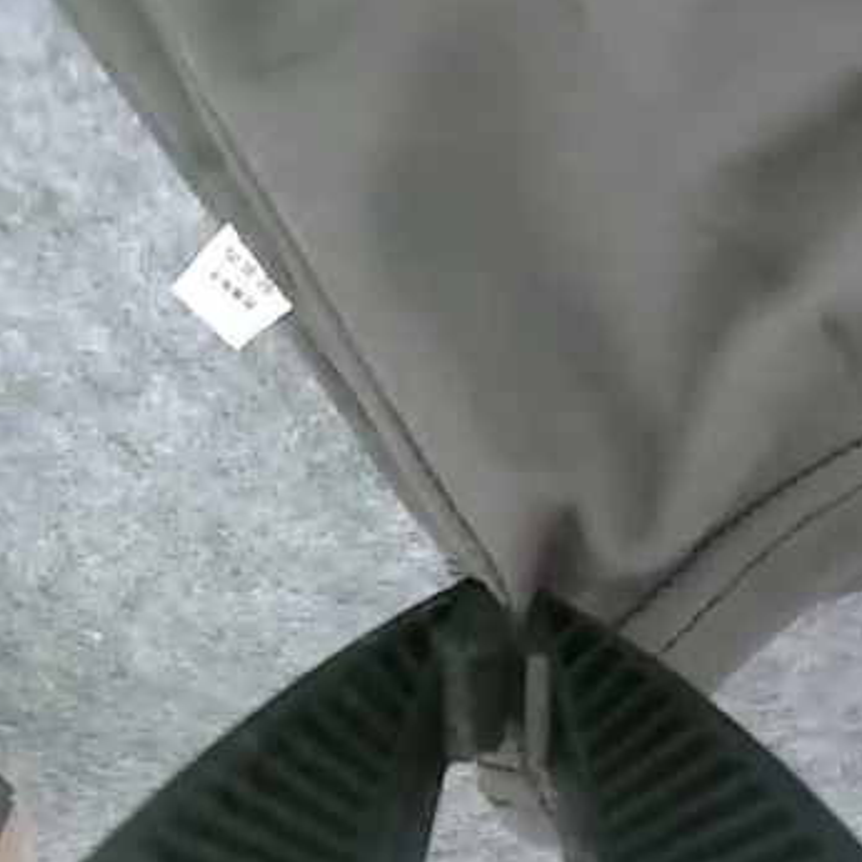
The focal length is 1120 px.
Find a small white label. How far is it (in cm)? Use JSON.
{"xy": [228, 283], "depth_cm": 18.1}
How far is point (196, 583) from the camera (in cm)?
21.1
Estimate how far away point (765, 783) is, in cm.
9.8
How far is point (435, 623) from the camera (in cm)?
12.3
